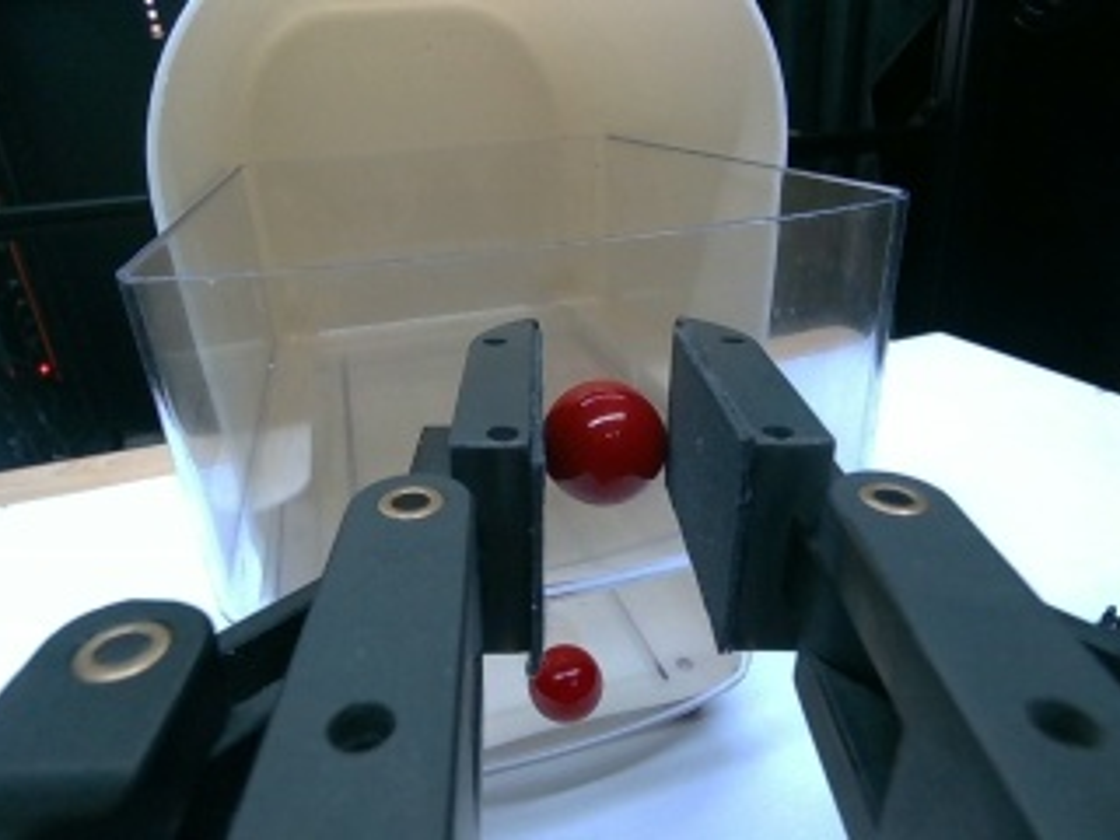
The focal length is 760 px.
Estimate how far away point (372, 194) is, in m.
0.29
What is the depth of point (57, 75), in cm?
168.7
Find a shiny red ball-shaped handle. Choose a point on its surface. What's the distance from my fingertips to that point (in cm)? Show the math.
Where the fingertips would meet: pixel (620, 433), depth ≈ 11.2 cm
Shiny red ball-shaped handle: pixel (600, 428), depth ≈ 9.7 cm
Forward = object depth − fingertip depth = 9.7 − 11.2 = -1.5 cm
Right of the fingertips ≈ -0.4 cm
Down from the fingertips ≈ -0.1 cm
Total distance = √(forward² + right² + down²) = √((-1.5)² + (-0.4)² + (-0.1)²) = 1.6 cm
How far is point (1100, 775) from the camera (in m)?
0.05
